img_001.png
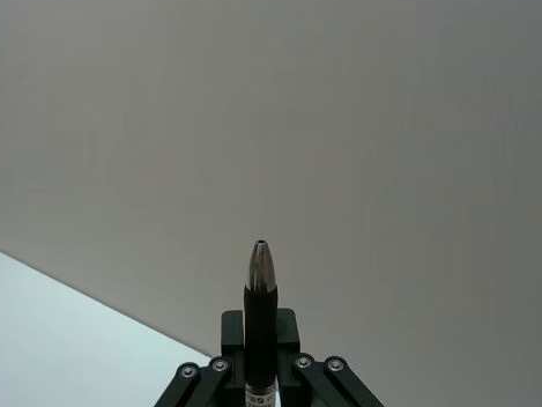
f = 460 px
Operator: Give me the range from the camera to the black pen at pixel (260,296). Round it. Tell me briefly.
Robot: Around 14 cm.
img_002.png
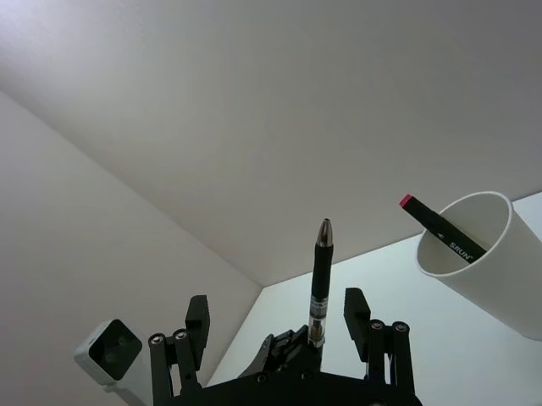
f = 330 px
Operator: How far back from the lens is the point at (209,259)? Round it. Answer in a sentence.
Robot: The depth is 88 cm.
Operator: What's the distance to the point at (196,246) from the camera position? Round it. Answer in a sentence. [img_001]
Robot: The point at (196,246) sits about 42 cm away.
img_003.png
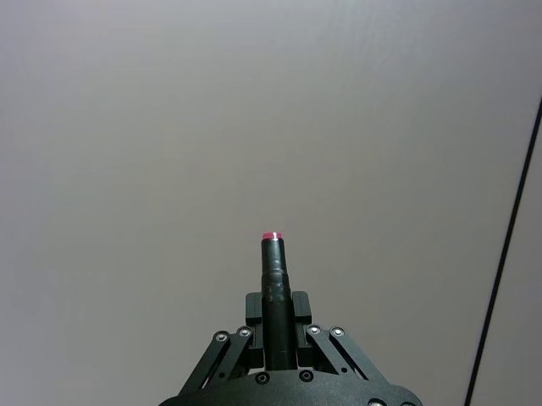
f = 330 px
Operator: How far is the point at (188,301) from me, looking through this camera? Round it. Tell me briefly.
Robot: Close to 33 cm.
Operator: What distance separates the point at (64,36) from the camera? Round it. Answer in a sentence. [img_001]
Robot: It's 41 cm away.
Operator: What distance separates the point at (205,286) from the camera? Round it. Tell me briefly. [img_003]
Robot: Roughly 33 cm from the viewpoint.
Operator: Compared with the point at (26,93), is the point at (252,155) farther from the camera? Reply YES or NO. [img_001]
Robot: NO
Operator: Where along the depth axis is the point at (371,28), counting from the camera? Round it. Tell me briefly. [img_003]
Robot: Roughly 31 cm from the viewpoint.
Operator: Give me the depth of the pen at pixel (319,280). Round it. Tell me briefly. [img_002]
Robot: Depth: 21 cm.
